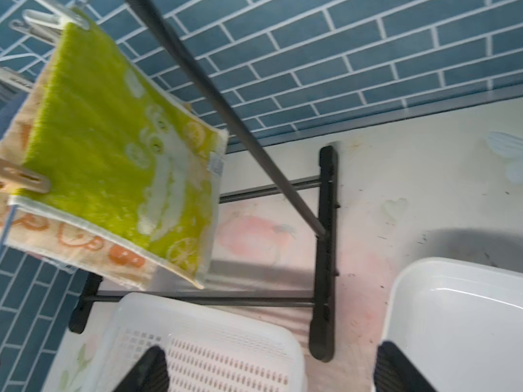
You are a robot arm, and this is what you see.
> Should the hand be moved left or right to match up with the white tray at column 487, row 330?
right
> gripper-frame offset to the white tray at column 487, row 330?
9.7 inches to the right, 8.6 inches down, 7.4 inches forward
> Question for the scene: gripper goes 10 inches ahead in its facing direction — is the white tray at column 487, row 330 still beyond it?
no
